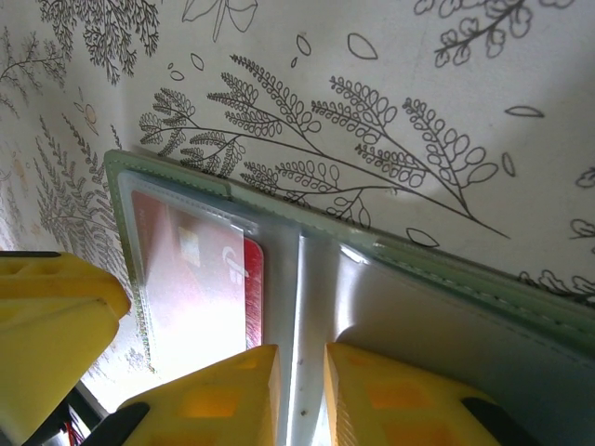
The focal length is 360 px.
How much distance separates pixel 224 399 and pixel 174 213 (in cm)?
5.4

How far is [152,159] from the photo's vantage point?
0.120 meters

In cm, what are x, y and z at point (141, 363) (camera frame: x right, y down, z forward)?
(-8.7, 7.8, 19.9)

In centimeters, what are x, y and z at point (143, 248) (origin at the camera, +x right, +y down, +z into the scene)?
(-5.3, 0.9, 12.2)

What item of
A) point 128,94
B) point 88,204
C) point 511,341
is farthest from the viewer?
point 88,204

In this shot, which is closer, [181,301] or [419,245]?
[419,245]

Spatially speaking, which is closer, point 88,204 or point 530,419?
point 530,419

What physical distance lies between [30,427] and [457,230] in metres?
0.126

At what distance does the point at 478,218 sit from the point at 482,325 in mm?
19

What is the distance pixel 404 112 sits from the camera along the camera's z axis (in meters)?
0.064

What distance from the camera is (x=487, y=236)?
2.44 inches

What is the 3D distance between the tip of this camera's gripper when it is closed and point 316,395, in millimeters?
15

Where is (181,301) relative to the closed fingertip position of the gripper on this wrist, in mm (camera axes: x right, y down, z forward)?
(-40, -10, 26)

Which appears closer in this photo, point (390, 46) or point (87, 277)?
point (390, 46)

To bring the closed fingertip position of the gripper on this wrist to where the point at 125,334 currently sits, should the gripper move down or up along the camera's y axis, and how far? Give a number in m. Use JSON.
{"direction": "down", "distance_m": 0.026}

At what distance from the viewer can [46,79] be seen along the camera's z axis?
0.155 metres

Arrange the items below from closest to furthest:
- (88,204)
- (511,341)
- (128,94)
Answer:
1. (511,341)
2. (128,94)
3. (88,204)

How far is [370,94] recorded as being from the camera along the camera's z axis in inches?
2.64

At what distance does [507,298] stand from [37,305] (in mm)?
126

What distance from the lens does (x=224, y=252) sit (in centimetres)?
9.5

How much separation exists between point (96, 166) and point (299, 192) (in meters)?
0.110

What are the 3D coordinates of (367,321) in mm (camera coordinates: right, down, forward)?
(15, 22, 80)

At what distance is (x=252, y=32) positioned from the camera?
7.9cm

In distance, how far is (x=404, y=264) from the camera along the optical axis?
0.071 meters

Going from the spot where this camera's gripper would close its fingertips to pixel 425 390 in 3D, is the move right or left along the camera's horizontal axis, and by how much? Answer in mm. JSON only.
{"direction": "right", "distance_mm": 22}

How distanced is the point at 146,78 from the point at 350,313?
9.1 cm

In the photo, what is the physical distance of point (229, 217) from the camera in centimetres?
8.9
